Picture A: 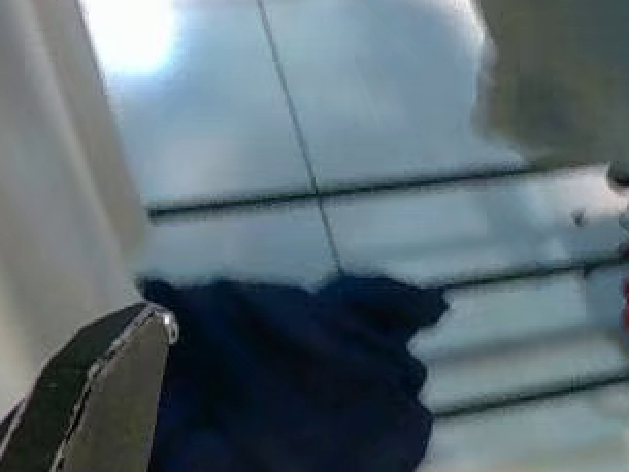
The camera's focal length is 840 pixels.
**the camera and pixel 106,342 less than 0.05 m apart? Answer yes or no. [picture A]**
No

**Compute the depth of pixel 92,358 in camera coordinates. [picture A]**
Approx. 0.090 m

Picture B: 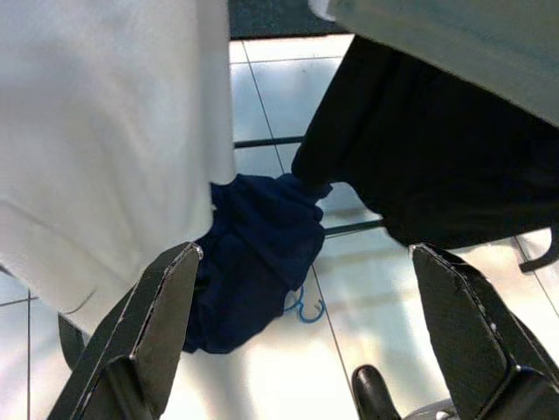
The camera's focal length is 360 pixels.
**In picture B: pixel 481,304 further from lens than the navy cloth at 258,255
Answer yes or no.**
No

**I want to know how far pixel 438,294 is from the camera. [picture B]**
Approx. 0.095 m

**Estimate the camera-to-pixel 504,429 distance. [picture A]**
Approx. 0.816 m

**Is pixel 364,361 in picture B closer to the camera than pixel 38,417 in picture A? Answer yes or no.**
No

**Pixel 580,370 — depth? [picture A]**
Approx. 0.848 m

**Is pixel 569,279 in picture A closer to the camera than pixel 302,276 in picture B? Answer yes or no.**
No

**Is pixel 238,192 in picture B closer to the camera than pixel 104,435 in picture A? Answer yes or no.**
No

